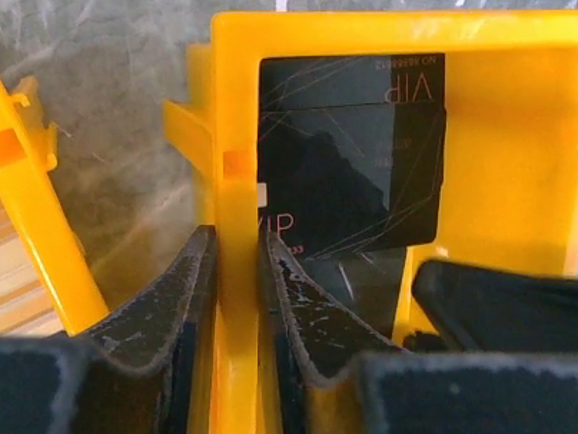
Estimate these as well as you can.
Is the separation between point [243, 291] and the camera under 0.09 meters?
nope
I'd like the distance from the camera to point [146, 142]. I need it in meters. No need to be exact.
0.20 meters
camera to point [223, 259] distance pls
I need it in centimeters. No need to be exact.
14 centimeters
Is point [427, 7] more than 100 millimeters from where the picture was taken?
yep
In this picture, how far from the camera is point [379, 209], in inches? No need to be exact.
8 inches
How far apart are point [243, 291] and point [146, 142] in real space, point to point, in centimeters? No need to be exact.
8 centimeters
